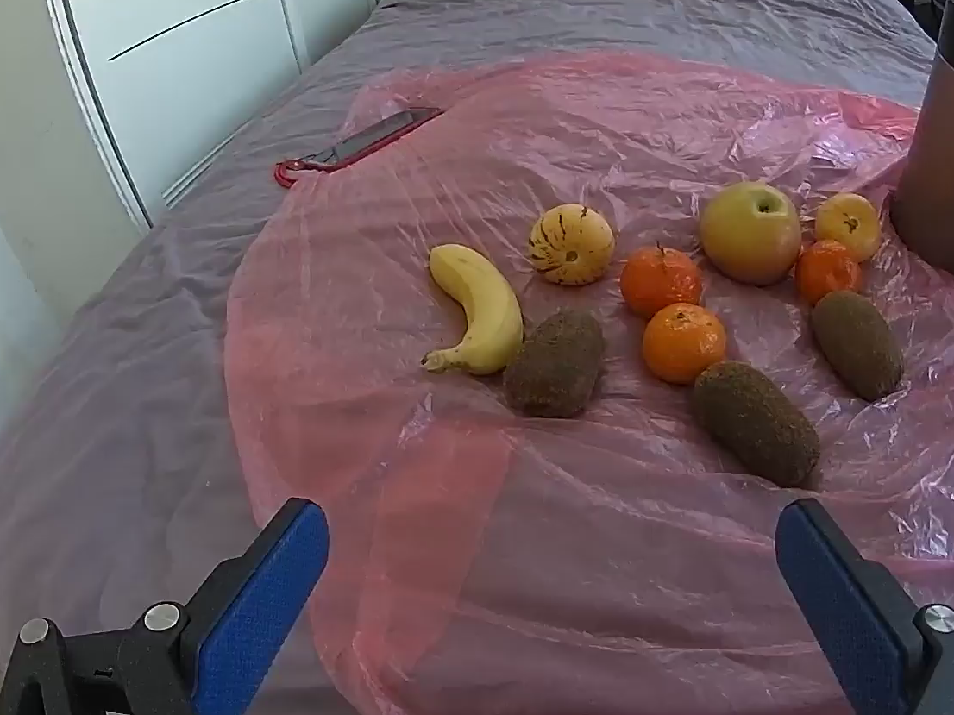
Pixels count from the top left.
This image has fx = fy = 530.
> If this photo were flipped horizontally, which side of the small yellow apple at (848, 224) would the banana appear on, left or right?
right
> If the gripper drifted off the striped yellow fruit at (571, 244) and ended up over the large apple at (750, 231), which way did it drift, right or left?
right
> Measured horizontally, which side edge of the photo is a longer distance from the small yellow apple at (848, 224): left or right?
left
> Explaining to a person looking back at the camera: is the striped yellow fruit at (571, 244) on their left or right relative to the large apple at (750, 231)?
right
